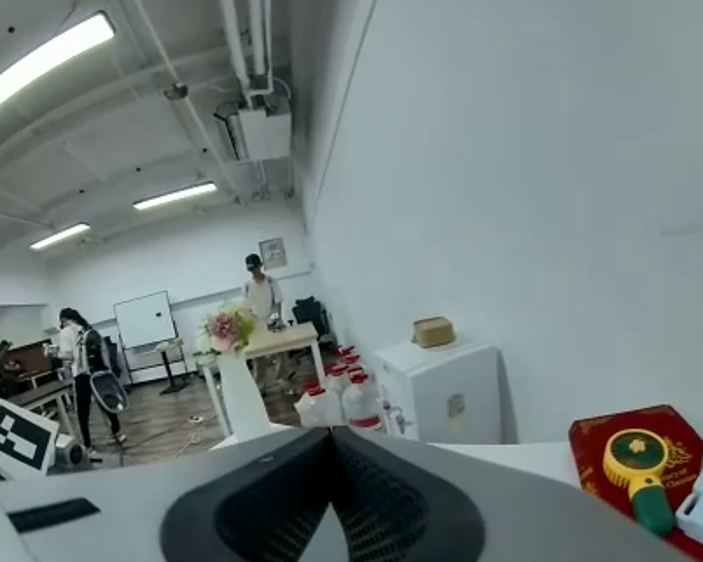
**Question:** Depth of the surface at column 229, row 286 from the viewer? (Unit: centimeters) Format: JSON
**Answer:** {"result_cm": 485.4}

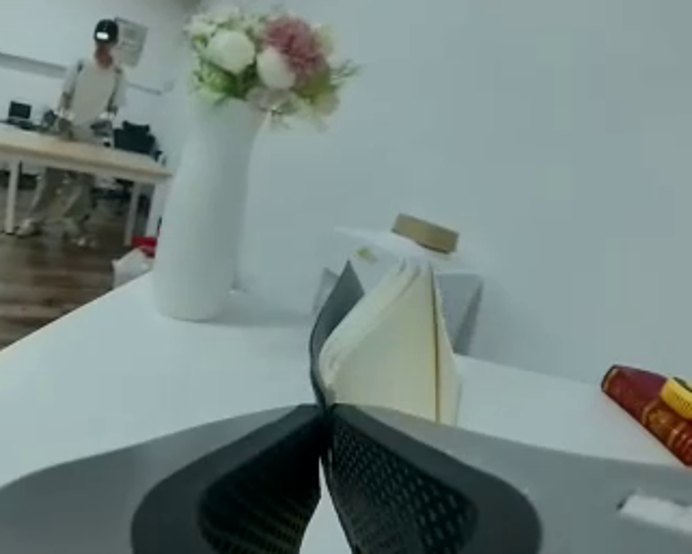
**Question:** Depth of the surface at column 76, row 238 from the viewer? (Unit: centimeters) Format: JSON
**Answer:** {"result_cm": 220.9}

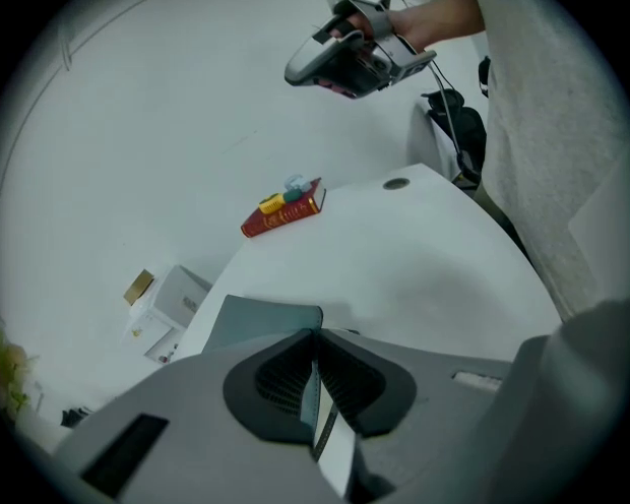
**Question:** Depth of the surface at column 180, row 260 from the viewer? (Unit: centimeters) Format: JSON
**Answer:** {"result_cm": 56.5}

